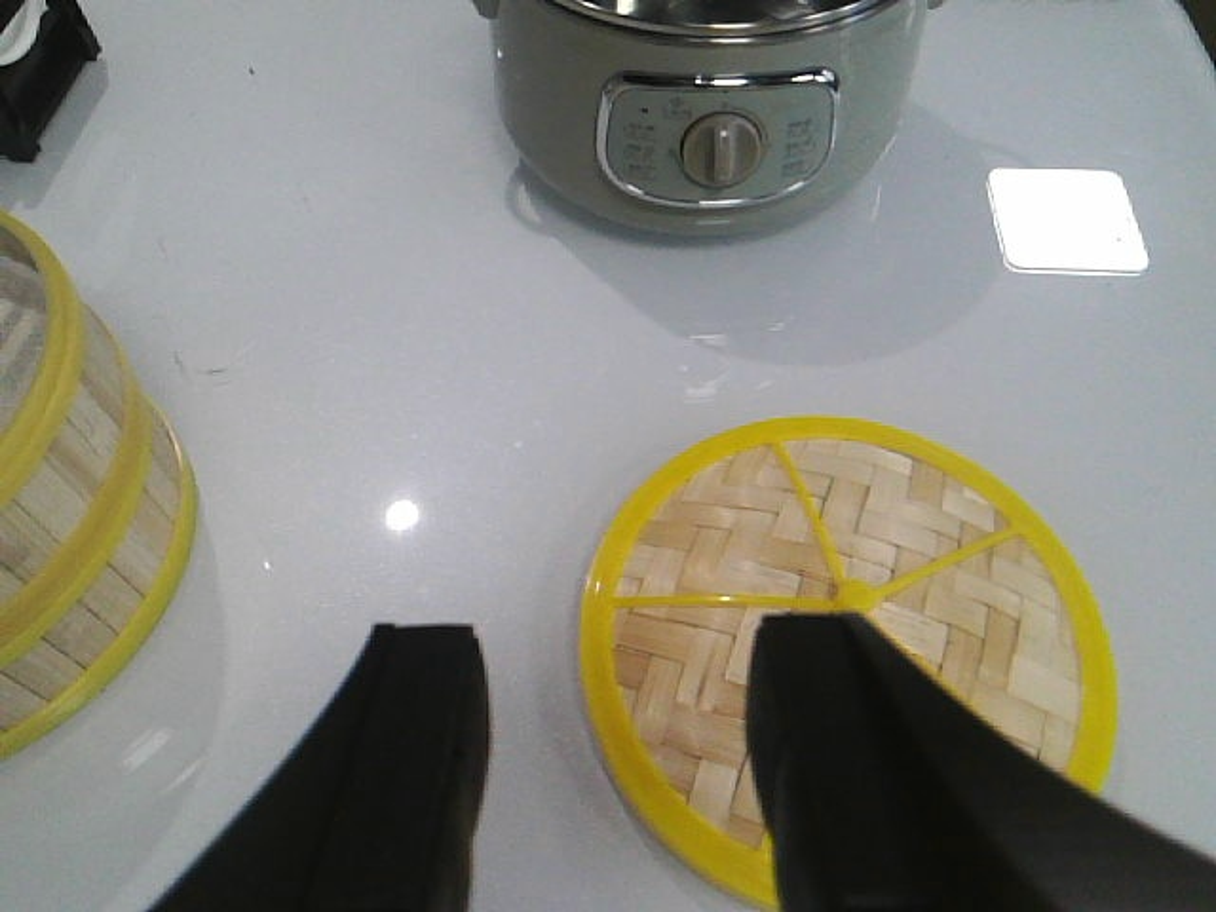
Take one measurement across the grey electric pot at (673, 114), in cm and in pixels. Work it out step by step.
Physical size ≈ 22.0 cm
Edge pixels: (504, 117), (897, 117)
Apparent size = 897 - 504 = 393 px
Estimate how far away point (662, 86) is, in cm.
44.9
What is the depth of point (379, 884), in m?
0.071
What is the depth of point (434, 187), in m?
0.586
